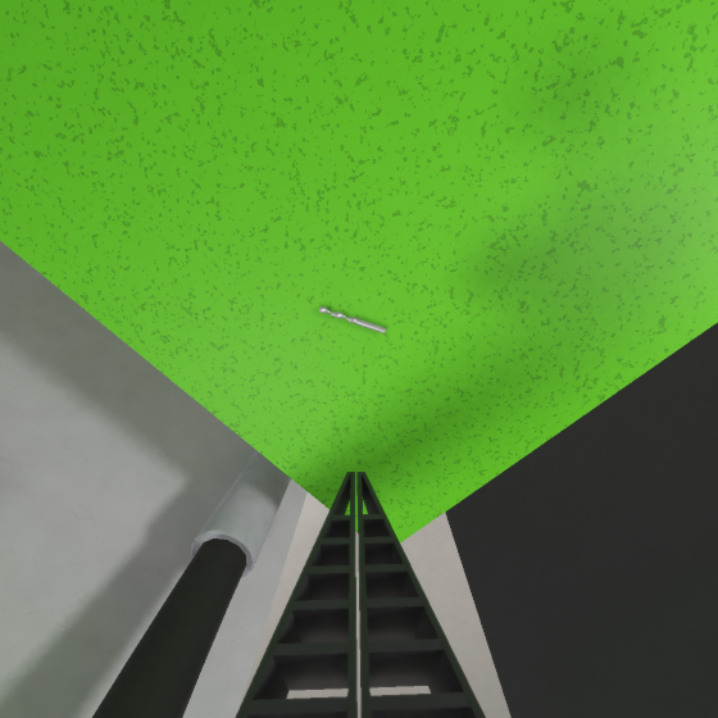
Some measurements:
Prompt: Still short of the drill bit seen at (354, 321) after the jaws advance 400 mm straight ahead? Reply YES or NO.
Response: NO

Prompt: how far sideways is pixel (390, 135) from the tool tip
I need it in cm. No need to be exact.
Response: 3 right

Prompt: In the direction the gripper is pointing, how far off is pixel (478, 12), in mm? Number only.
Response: 241

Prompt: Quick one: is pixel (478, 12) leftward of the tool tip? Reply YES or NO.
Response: NO

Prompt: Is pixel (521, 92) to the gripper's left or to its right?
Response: right

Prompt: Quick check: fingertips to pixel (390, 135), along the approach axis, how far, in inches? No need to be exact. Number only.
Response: 9

